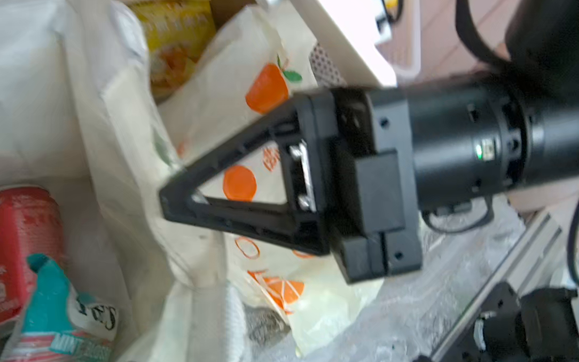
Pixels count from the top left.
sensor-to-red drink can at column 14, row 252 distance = 281 mm
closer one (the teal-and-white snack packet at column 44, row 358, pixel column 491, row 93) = pixel column 491, row 93
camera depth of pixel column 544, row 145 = 153 mm
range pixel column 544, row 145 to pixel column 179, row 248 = 167 mm
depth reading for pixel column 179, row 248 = 176 mm
